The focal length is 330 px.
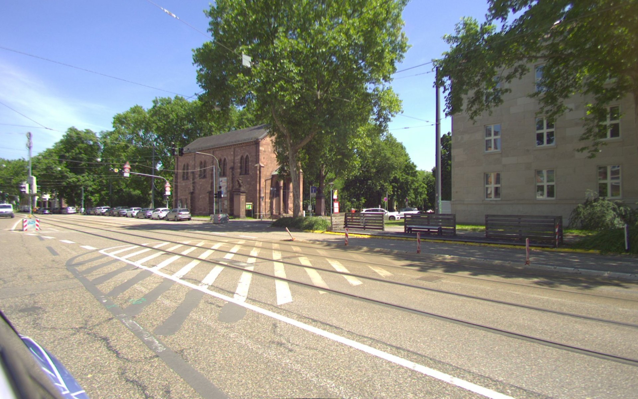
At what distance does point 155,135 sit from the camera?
62138mm

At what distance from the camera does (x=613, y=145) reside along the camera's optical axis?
1975cm

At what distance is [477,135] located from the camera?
25167 mm

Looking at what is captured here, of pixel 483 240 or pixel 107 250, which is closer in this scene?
pixel 107 250

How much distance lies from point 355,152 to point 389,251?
19.6 m

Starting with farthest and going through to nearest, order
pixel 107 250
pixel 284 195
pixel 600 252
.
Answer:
1. pixel 284 195
2. pixel 600 252
3. pixel 107 250

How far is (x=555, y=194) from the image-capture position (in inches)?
860

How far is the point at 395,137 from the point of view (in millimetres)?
56638

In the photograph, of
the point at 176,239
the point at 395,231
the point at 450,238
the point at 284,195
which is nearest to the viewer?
the point at 176,239

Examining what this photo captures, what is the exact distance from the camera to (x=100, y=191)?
79390mm

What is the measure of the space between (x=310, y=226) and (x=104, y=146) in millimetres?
77014

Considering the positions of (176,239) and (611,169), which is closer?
(176,239)

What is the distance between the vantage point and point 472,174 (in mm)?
25341

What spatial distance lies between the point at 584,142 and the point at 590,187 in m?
2.73

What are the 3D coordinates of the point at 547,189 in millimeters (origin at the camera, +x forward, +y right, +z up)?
(26882, 18912, 743)

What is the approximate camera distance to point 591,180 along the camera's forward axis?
67.0ft

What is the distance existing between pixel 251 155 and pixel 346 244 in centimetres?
3156

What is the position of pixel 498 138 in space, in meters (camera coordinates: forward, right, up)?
(28.24, 15.72, 4.97)

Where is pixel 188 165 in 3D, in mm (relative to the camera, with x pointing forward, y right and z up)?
(50461, -19055, 4939)

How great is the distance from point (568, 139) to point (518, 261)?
1764 centimetres

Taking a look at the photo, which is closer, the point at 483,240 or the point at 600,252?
the point at 600,252

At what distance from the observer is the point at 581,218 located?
2070 cm

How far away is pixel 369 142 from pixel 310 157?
583cm
